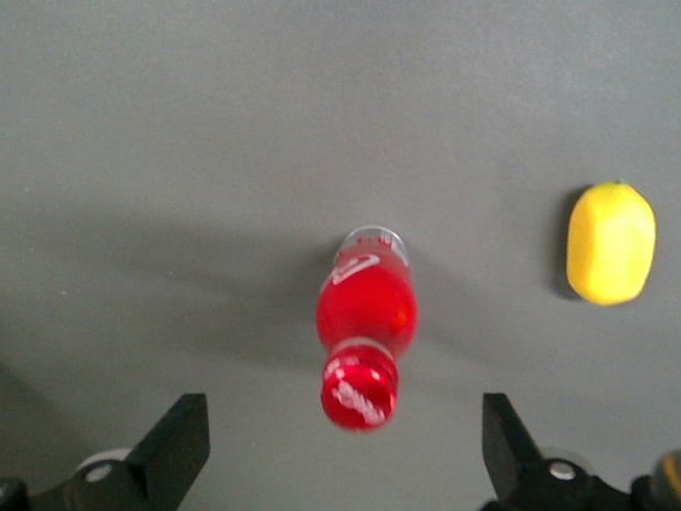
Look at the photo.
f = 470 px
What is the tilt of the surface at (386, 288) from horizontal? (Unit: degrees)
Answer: roughly 73°
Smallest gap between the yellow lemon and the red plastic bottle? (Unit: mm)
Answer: roughly 111 millimeters
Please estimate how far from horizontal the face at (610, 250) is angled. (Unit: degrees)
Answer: roughly 15°
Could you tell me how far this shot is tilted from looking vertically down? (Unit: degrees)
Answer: roughly 15°
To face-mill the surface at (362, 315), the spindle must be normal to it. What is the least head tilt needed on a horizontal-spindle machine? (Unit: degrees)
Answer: roughly 25°
